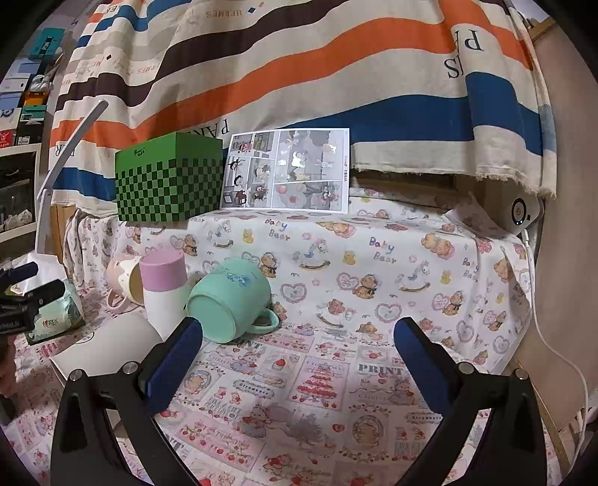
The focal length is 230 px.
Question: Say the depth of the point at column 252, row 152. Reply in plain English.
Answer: It's 392 mm away.

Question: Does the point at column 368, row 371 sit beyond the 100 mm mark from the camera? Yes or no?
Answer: yes

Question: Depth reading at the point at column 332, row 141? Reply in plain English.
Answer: 369 mm.

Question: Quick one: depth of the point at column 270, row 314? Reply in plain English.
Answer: It's about 316 mm away.

